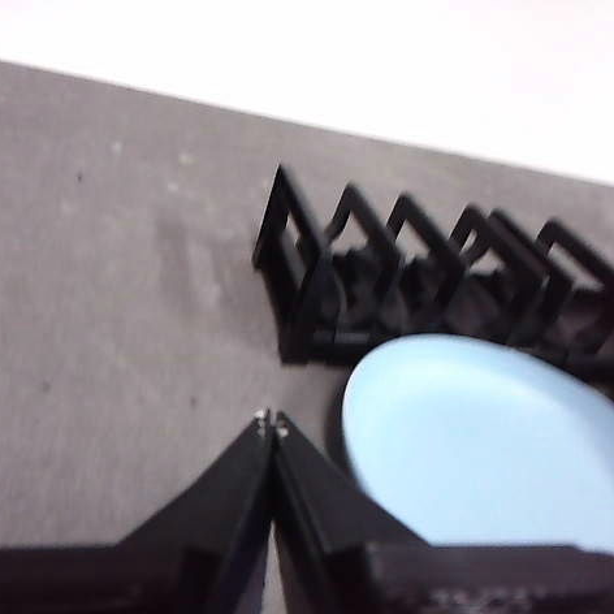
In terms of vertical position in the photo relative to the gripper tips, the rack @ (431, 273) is further up.
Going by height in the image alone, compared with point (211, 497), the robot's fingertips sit higher.
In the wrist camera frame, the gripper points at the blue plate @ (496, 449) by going down.
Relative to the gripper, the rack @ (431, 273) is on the right.
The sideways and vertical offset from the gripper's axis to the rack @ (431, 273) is 11.8 cm to the right and 5.4 cm down.
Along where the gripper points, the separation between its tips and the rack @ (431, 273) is 30.5 cm.
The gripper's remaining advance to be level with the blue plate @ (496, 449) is 18.7 cm.
